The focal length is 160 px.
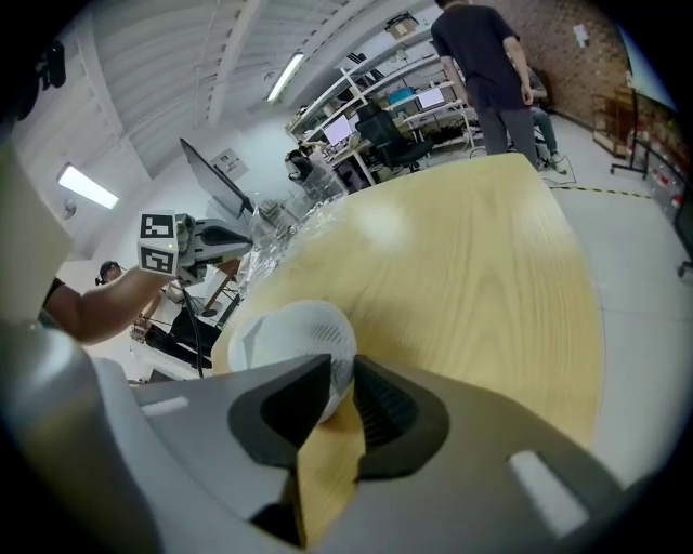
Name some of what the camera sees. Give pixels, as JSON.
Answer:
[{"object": "white fabric slipper", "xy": [293, 332]}]

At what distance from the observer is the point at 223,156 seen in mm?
2176

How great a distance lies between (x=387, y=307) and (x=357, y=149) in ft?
8.341

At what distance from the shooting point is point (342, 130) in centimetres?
223.7

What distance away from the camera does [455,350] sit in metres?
0.103

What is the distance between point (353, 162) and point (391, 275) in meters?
3.064

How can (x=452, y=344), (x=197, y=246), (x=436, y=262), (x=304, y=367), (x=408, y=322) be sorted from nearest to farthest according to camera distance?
(x=304, y=367), (x=452, y=344), (x=408, y=322), (x=436, y=262), (x=197, y=246)

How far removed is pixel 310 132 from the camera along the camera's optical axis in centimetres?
287.7

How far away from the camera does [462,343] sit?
0.335ft

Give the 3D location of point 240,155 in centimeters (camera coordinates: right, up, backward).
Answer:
(-199.0, 226.5, -238.7)

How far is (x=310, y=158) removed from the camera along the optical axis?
192.4cm

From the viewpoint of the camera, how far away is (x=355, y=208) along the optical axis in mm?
385

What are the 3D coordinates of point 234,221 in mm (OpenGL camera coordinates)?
(-1611, 765, -2047)

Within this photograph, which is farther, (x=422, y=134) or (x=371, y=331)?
(x=422, y=134)

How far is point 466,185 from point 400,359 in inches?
10.69

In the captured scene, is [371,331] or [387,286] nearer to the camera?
[371,331]

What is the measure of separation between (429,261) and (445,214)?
3.38 inches

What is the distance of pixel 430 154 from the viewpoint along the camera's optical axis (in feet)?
7.494
